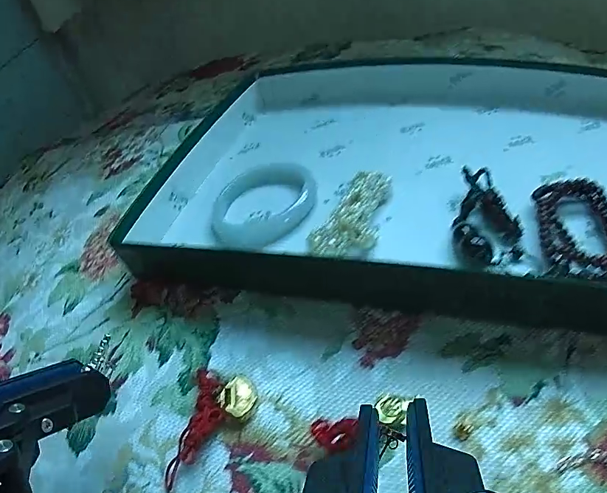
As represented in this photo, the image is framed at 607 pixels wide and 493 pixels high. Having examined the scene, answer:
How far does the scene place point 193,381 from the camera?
21.2cm

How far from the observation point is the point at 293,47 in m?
0.562

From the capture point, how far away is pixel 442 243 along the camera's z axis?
224mm

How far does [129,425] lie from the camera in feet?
0.674

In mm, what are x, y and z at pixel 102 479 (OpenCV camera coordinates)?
(-106, 108, 188)

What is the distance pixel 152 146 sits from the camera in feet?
1.373

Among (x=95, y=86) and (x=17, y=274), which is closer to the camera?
(x=17, y=274)

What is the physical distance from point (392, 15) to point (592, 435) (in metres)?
0.525

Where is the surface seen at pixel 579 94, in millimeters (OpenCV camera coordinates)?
(193, -119, 273)

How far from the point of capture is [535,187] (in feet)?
0.771

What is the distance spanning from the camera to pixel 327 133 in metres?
0.332

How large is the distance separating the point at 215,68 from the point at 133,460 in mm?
526

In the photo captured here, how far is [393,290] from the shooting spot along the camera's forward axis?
0.631 ft

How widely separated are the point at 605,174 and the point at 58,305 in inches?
14.78

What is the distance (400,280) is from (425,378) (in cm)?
4.3

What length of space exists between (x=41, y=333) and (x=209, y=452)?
0.178 m

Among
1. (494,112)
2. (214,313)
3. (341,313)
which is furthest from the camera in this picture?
(494,112)

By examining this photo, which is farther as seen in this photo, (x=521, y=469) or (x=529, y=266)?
(x=529, y=266)

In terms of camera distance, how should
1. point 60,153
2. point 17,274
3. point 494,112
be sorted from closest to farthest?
point 494,112
point 17,274
point 60,153

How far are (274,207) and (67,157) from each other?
1.166 ft

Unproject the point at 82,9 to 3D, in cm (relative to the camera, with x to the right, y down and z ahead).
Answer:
(-34.0, -35.2, 54.3)

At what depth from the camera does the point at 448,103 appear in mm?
320

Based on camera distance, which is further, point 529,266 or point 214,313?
point 214,313
